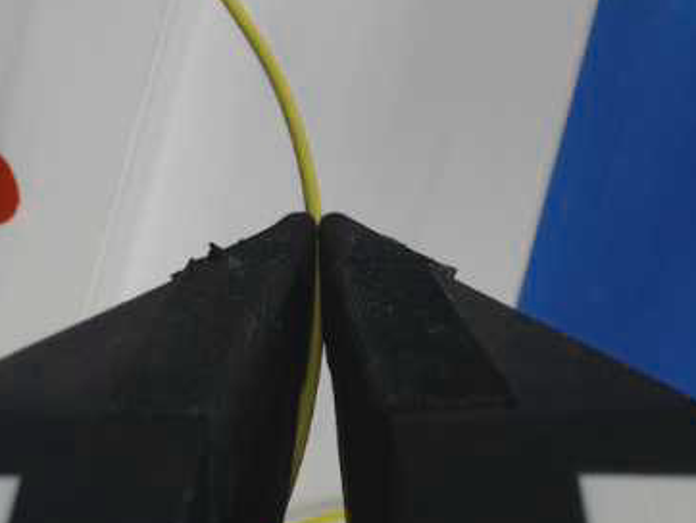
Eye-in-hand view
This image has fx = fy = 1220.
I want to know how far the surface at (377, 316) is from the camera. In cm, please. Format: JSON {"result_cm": 10.7}
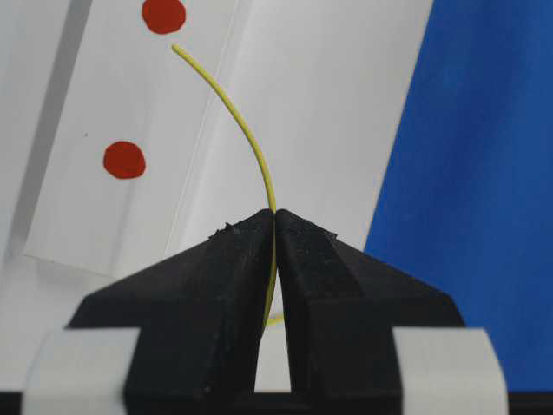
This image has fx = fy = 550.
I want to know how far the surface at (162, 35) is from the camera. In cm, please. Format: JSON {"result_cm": 21.8}
